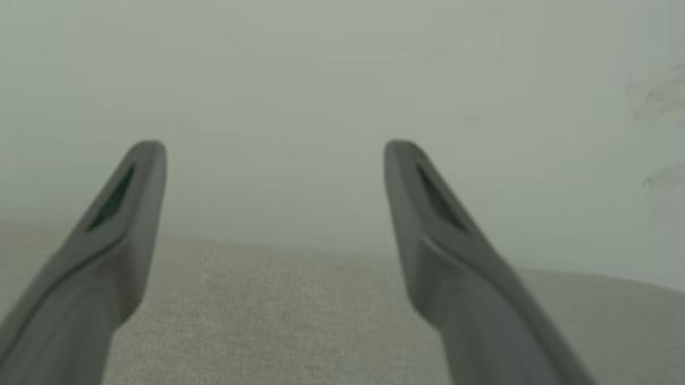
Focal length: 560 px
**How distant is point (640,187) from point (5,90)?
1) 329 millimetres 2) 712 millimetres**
2

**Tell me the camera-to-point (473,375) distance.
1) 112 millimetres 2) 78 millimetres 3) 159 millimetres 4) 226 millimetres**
2

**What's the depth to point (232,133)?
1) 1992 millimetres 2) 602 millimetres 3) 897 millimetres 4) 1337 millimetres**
2

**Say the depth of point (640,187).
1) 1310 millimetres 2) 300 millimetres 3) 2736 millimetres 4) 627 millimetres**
4

